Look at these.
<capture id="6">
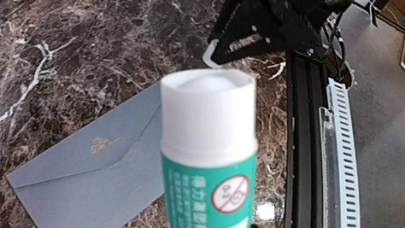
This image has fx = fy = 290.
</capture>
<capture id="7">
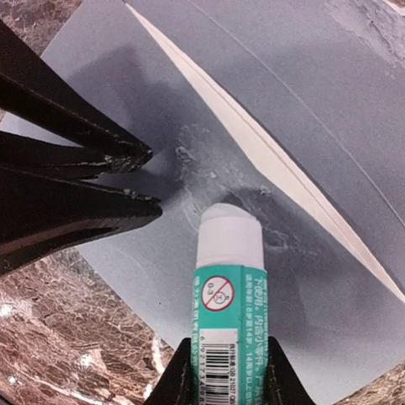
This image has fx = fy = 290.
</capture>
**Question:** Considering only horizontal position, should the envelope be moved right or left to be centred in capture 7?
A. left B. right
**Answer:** A.

